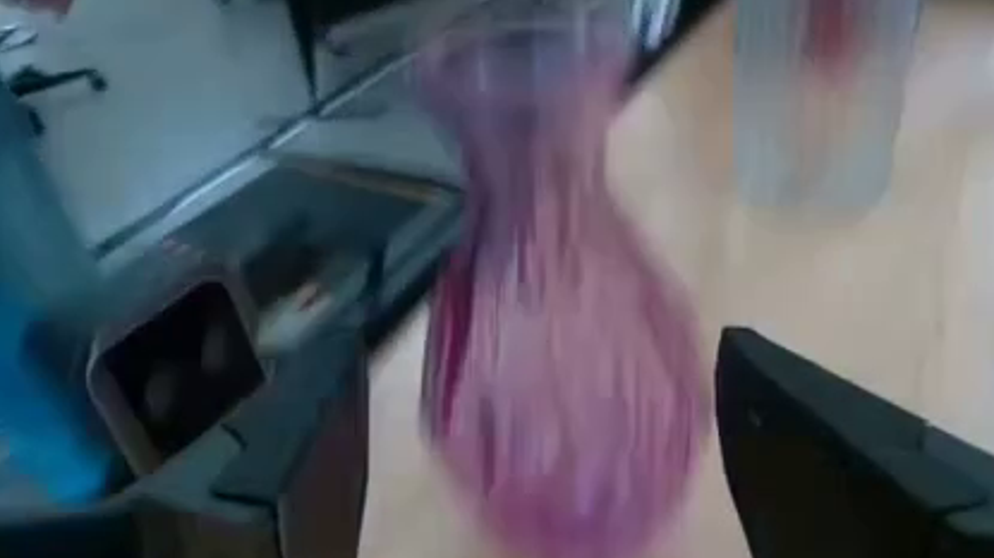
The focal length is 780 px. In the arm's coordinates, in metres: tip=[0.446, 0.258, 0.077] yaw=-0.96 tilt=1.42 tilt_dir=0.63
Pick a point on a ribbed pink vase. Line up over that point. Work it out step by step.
Ribbed pink vase: at (561, 389)
Going straight down, the gripper lands: below the picture
Error right in the picture ~ 0.004 m
Error up in the picture ~ 0.023 m
Picture right, in the arm's axes = (cos(yaw), sin(yaw)) = (cos(-0.96), sin(-0.96)) = (0.574, -0.819)
Picture up, in the arm's axes = (-sin(yaw), cos(yaw)) = (0.819, 0.574)
Move = error right * picture right + error up * picture up = 0.004 * (0.574, -0.819) + 0.023 * (0.819, 0.574) = (0.021, 0.010) m
New position = tip + move = (0.446, 0.258) + (0.021, 0.010) = (0.467, 0.268) m
Length of the move = sqrt(0.021**2 + 0.010**2) = 0.023 m
Lined up to begin with (within 0.02 m)? 0.023 >= 0.02, so no
